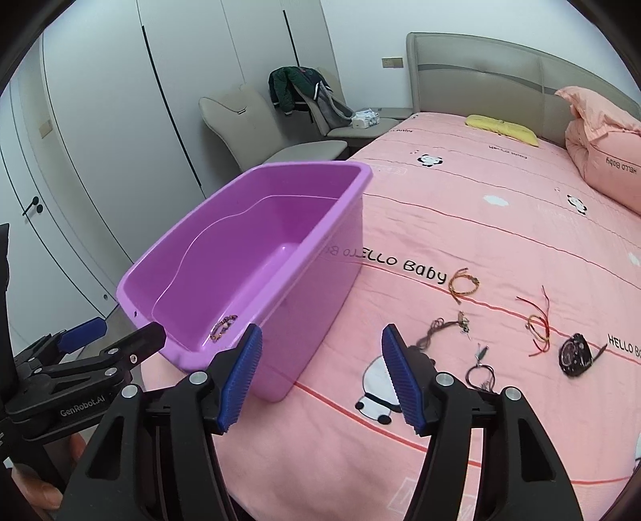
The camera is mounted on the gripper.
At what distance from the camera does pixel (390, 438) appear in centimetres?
Approximately 23.9 cm.
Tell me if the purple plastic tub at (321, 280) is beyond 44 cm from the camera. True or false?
False.
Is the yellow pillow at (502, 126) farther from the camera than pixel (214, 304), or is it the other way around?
The yellow pillow at (502, 126).
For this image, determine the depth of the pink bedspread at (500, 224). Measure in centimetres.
Approximately 46.8 cm.
